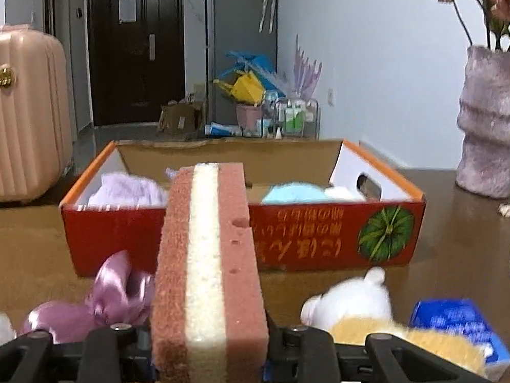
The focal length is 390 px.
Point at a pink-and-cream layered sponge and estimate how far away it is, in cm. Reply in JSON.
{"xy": [208, 279], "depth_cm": 11.3}
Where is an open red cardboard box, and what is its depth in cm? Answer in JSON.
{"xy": [316, 233], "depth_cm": 32.2}
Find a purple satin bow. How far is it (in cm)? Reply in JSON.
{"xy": [105, 302], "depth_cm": 22.9}
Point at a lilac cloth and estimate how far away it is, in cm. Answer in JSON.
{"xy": [126, 189], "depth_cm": 33.1}
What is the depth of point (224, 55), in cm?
278.2
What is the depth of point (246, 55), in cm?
258.4
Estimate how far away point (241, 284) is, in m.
0.112
